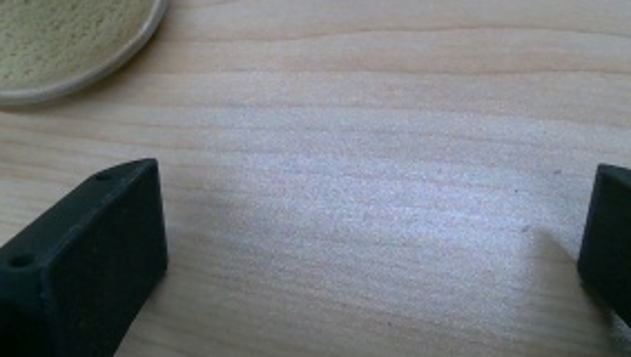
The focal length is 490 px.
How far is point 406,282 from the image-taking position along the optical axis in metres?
0.082

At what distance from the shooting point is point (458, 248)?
3.32 inches

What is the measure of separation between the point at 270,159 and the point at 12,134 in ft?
0.170

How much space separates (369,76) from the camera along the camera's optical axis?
100mm

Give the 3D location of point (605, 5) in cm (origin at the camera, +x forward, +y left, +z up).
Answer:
(10.7, -6.7, 4.0)

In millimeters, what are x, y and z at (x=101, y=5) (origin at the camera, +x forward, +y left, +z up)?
(88, 39, 32)

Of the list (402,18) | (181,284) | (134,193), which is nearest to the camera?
(134,193)

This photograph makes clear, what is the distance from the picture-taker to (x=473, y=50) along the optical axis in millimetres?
102

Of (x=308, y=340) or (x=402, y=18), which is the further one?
(x=402, y=18)

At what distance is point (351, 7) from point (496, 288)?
67 millimetres

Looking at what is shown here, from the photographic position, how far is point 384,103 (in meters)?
0.097

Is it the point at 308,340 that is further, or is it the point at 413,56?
the point at 413,56

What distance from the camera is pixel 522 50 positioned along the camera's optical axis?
0.102 m

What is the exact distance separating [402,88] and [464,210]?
0.093 ft

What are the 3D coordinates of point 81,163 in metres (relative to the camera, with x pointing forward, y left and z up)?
(0.093, 0.045, 0.003)

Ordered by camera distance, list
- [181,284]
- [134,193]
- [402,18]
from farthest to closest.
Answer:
[402,18]
[181,284]
[134,193]

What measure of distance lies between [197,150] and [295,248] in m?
0.027

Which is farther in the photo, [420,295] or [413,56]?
[413,56]

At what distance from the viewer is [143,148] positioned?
3.72 inches

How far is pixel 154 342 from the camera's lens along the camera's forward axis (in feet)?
0.259

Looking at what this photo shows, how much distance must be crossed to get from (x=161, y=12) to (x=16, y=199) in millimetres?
46

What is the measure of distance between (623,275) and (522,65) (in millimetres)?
51

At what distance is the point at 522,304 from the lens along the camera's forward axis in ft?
0.262
